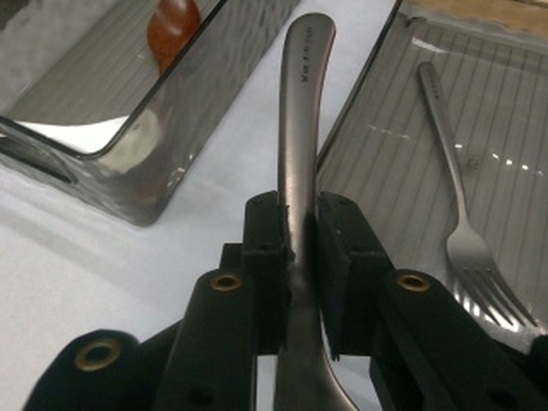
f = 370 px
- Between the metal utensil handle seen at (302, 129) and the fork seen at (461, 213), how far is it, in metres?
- Approximately 0.155 metres.
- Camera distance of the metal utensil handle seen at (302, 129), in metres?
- 0.105 metres, roughly.
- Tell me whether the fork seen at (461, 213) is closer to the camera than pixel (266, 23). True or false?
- true
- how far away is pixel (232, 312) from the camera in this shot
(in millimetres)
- 62 millimetres or so.
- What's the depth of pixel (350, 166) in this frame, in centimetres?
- Estimated at 23.7 centimetres.
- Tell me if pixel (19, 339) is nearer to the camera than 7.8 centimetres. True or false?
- false
